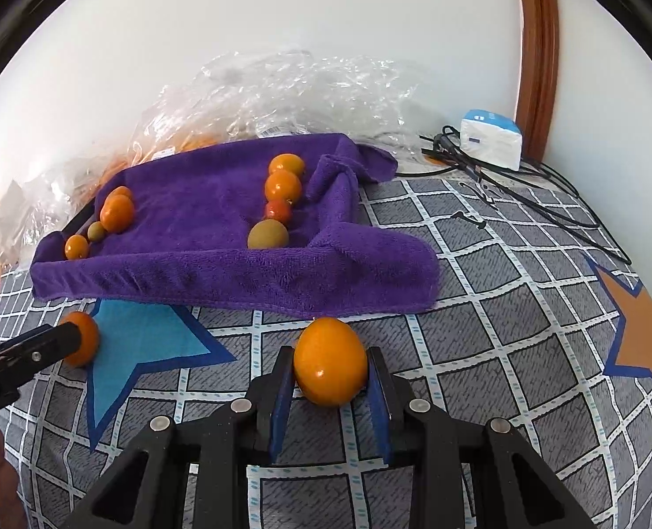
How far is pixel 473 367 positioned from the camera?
114 millimetres

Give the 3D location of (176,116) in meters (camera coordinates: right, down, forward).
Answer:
(-0.233, -0.239, 0.335)

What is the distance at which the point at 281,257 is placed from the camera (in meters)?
0.133

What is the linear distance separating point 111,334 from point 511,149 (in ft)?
1.514

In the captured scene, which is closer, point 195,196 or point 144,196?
point 195,196

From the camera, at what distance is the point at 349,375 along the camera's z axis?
0.319 feet

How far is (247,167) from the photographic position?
29.1 cm

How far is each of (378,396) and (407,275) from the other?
0.072 meters

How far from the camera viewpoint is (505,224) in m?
0.197

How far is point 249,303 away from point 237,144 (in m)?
0.222

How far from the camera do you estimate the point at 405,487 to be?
79mm

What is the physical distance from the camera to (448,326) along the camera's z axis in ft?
0.441

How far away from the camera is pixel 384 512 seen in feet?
0.236

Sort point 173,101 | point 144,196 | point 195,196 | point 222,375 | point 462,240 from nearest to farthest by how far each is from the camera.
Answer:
point 222,375
point 462,240
point 195,196
point 144,196
point 173,101

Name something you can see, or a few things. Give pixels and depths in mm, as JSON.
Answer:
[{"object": "purple towel", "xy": [202, 272], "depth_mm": 141}, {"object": "smaller orange fruit", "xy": [330, 360], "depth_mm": 99}, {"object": "bed", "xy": [501, 316], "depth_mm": 132}]

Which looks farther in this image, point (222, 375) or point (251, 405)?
point (222, 375)

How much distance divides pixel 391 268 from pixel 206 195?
210mm

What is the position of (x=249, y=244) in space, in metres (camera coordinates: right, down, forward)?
(-0.049, -0.013, 0.169)
